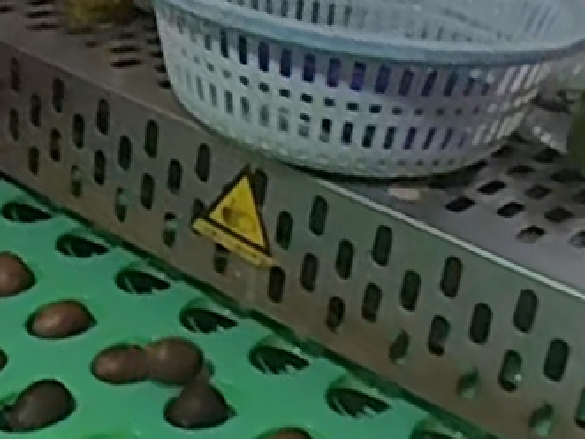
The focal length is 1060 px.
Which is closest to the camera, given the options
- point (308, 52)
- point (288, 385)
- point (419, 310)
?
point (308, 52)

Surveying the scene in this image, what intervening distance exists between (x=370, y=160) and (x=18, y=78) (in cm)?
41.1

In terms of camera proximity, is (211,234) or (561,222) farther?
(211,234)

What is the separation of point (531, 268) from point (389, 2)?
1.361 feet

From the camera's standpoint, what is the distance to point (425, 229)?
0.776 meters

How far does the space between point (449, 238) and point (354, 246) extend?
0.299ft

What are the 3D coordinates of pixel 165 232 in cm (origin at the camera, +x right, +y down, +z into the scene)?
(-11.5, 1.2, 96.9)

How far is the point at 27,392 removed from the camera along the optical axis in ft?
2.688

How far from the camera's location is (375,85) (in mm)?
750

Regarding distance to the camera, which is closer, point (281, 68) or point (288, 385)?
point (281, 68)

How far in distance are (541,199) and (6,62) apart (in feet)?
1.759

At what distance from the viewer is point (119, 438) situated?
80.2 centimetres

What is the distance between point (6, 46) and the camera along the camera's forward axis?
1.034 meters

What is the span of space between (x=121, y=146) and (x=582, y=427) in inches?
18.70

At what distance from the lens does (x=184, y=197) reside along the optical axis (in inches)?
36.86

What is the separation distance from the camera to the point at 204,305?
1.001 meters

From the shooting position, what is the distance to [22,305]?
96.3 centimetres

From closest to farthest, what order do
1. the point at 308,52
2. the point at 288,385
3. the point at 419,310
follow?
the point at 308,52, the point at 419,310, the point at 288,385

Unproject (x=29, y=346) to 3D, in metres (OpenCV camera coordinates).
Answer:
(-0.219, 0.105, 0.899)

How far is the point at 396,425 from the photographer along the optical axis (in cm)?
85.0

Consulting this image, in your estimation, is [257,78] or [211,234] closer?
[257,78]

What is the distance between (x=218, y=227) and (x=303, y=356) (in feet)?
0.449

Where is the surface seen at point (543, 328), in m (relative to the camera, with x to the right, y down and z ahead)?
(0.175, 0.076, 0.739)
